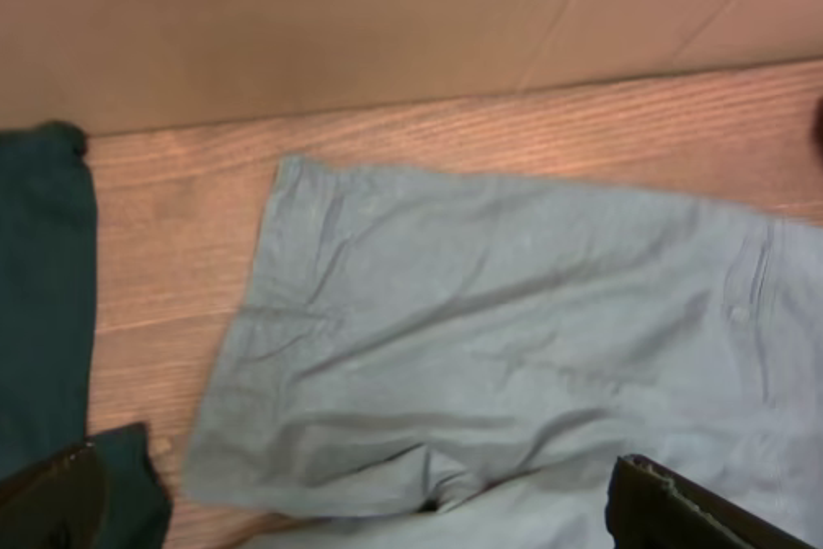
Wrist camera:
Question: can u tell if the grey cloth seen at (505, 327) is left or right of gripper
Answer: Right

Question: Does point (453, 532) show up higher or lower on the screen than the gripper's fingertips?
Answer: Lower

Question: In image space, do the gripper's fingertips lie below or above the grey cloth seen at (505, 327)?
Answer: Below

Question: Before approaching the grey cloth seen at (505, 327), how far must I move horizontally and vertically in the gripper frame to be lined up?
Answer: Right 0.117 m and down 0.146 m

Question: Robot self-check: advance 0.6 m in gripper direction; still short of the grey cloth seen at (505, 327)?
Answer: No

